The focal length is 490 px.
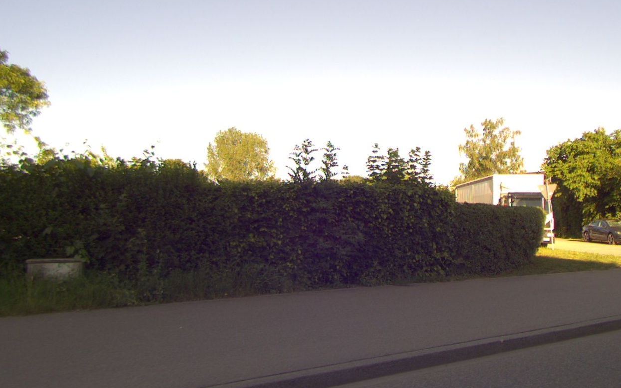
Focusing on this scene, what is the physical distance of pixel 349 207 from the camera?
973cm

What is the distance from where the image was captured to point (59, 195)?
826cm

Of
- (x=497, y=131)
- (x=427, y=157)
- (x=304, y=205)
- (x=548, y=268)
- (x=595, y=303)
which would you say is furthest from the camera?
(x=497, y=131)

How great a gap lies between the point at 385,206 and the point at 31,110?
7705mm

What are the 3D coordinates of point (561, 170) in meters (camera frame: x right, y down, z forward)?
(16.69, -1.51, 31.75)

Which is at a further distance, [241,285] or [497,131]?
[497,131]

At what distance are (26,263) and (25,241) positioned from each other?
521 mm

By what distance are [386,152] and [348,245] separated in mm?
2674

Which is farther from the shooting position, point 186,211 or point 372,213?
point 372,213

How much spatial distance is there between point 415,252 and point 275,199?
3286 mm

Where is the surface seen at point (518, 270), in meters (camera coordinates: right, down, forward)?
(5.23, 1.85, 12.06)

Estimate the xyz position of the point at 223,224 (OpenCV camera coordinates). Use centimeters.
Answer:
(-152, 52, 879)

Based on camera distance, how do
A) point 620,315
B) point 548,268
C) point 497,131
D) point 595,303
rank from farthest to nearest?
point 497,131 > point 548,268 > point 595,303 > point 620,315

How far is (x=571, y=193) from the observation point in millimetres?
30966

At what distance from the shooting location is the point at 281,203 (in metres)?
9.23

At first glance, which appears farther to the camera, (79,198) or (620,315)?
(79,198)

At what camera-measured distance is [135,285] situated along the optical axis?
804 cm

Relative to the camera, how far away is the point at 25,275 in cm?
773

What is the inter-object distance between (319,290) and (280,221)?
4.72 ft

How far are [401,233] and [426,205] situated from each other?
0.89 metres

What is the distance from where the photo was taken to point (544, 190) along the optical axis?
20466 millimetres

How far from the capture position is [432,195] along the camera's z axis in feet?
34.3

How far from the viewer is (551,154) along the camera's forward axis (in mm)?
34038
